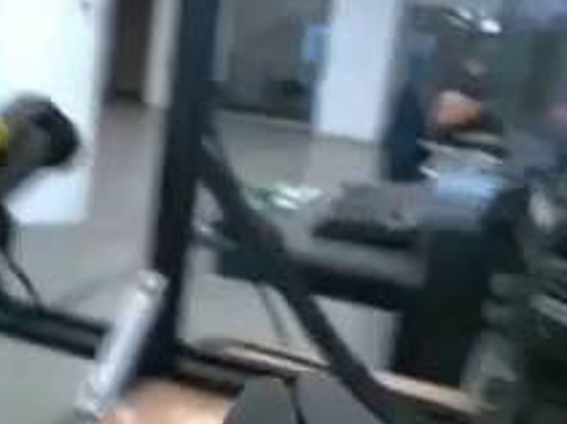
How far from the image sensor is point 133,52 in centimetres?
452.1

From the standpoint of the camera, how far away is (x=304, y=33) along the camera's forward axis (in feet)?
14.873

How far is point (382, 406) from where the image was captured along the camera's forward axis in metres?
0.815

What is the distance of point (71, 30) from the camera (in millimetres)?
3831

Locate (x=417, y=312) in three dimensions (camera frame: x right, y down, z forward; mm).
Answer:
(182, 140, 1225)

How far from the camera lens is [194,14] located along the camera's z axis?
0.797 metres

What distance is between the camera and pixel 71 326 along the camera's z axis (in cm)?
91.9

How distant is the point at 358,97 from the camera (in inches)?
177.64

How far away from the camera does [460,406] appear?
84.4 centimetres

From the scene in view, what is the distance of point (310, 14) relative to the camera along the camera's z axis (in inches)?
177.88
